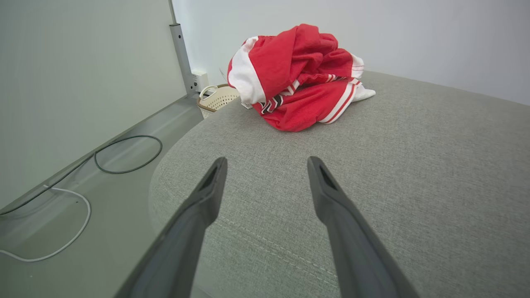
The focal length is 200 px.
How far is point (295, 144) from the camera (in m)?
0.253
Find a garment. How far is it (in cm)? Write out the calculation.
Position in the image: (298, 78)
Opposite edges: (286, 30), (311, 125)
Apparent size = √((311 - 286)² + (125 - 30)²) = 98 px
Real size ≈ 11.7 cm
Depth = focal length × real size / apparent size = 200 × 11.7 / 98 = 23.9 cm
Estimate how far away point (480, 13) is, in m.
0.429
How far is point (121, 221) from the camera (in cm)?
53.9
